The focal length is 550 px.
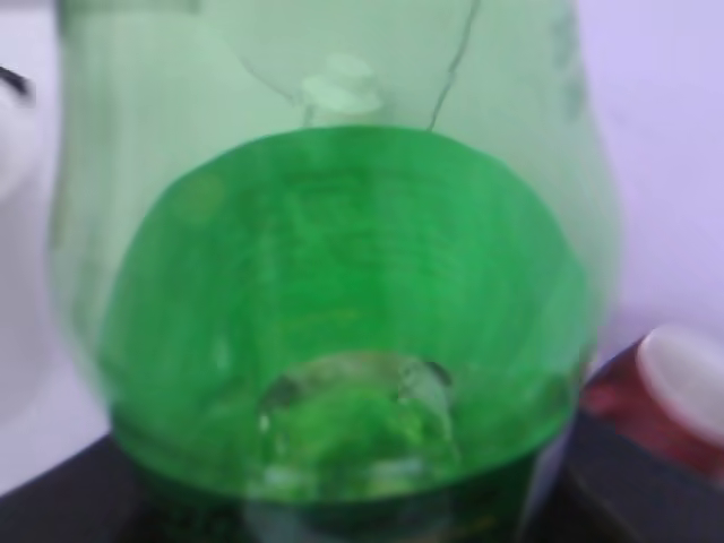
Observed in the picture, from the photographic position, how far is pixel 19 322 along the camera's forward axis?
27.8 cm

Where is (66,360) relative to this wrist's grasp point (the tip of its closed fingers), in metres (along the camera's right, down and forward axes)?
(-0.143, 0.028, 0.150)

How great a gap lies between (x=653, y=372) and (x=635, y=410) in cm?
2.6

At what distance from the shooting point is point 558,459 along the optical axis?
72mm

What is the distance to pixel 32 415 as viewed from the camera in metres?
0.249

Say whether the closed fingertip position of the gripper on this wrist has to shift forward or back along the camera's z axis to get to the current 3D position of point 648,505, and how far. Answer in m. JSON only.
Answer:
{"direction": "back", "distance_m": 0.062}

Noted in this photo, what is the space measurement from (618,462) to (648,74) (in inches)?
13.42

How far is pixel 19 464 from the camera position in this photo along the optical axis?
0.234 metres

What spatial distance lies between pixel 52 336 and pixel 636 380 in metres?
0.313

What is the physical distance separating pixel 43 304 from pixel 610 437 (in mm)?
291

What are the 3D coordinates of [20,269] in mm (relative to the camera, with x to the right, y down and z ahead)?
(-183, 10, 299)

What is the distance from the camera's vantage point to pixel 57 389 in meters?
0.260

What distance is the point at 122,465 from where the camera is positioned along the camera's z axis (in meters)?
0.071

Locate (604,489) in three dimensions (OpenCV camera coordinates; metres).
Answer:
(0.027, 0.027, 0.063)

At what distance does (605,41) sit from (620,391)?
21.8 cm

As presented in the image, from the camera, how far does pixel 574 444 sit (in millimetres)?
75

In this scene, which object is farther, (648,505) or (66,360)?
(66,360)

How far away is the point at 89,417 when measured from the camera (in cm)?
25.4

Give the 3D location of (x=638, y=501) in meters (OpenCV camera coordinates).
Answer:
(0.029, 0.027, 0.060)

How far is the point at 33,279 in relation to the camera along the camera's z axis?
297mm
